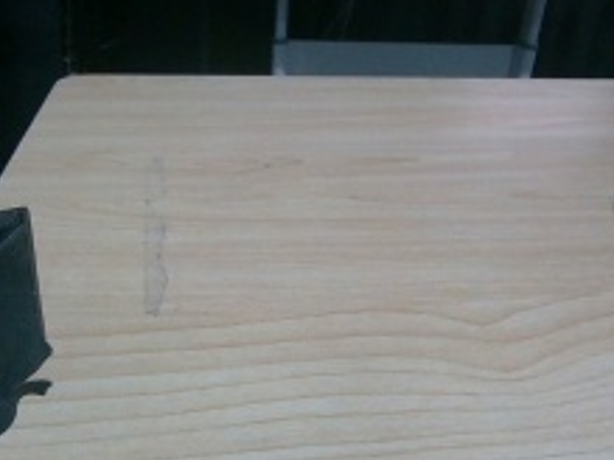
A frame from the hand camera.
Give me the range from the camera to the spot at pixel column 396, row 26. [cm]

190.3 cm

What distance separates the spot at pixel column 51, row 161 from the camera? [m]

0.338 m

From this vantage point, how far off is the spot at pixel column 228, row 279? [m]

0.246 m

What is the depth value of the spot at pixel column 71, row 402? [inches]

7.1 in

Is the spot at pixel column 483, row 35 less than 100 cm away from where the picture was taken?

nope

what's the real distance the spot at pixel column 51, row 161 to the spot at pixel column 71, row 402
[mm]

196 mm

